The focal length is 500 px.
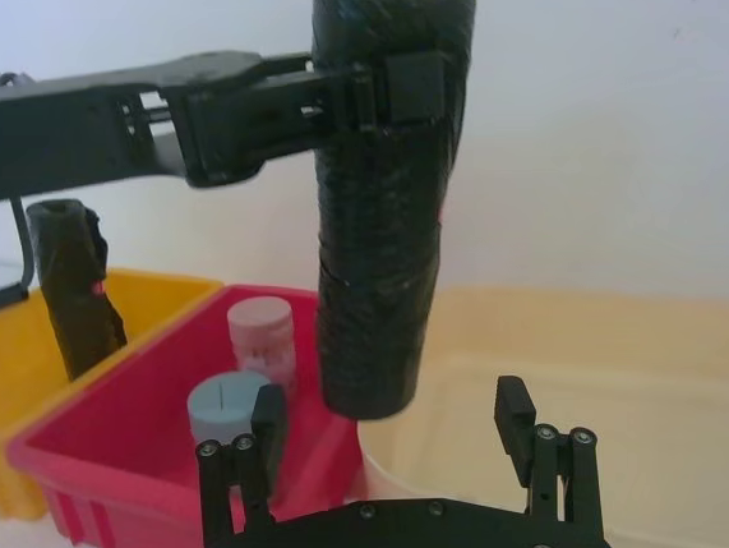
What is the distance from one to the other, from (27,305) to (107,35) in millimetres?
285

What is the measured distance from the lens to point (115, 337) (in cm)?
44.1

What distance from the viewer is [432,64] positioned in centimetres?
14.0

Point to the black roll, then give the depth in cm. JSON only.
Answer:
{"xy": [382, 274], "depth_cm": 17.4}

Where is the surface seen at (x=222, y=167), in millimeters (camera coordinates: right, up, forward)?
(-35, 26, 124)

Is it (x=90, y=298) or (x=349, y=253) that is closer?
(x=349, y=253)

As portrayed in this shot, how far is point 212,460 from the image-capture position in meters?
0.14

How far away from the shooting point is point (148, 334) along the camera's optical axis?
38.6cm

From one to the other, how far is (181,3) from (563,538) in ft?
1.73

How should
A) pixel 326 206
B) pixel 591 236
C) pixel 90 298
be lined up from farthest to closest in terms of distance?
pixel 591 236
pixel 90 298
pixel 326 206

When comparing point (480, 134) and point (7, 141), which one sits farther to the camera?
point (480, 134)

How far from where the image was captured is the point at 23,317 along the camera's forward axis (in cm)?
43.2

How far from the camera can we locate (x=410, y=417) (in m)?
0.40

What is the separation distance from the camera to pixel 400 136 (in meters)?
0.15

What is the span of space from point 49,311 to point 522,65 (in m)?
0.43

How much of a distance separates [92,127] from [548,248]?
41.0 cm

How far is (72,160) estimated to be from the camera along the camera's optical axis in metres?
0.13

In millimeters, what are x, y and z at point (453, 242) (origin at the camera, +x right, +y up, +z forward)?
(87, 31, 486)
